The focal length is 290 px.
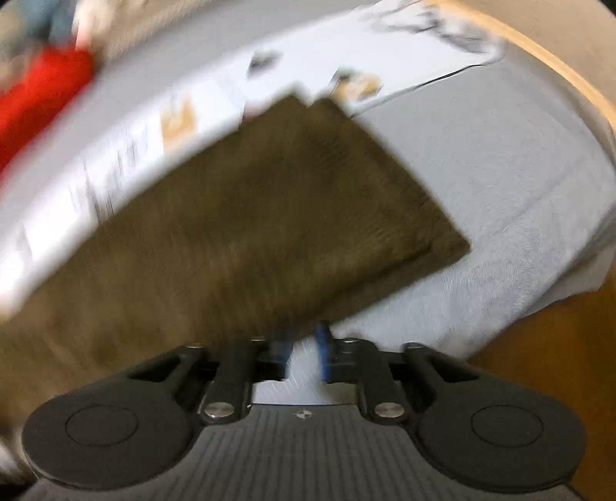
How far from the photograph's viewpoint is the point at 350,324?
0.21 meters

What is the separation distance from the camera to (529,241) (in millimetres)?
194

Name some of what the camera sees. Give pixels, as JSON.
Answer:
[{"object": "pants", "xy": [250, 222]}]

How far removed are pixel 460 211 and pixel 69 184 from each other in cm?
62.7

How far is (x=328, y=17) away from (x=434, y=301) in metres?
0.58

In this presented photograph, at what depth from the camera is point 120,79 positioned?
57.9 centimetres

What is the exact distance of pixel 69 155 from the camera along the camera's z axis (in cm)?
46.4

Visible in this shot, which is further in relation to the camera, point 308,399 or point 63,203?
point 63,203

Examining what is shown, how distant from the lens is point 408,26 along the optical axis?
1.194ft

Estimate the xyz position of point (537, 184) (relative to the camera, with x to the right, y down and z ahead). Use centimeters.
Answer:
(23.0, -7.6, 21.0)

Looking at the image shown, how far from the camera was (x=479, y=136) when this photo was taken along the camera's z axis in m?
0.25

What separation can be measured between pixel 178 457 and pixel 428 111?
34.8cm

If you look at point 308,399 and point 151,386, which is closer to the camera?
point 151,386

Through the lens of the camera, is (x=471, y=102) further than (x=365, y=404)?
Yes

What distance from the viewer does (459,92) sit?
27.6 centimetres

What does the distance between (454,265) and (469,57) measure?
0.35m

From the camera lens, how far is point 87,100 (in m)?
0.61

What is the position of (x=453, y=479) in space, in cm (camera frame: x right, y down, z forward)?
(2.6, 3.8, 3.5)
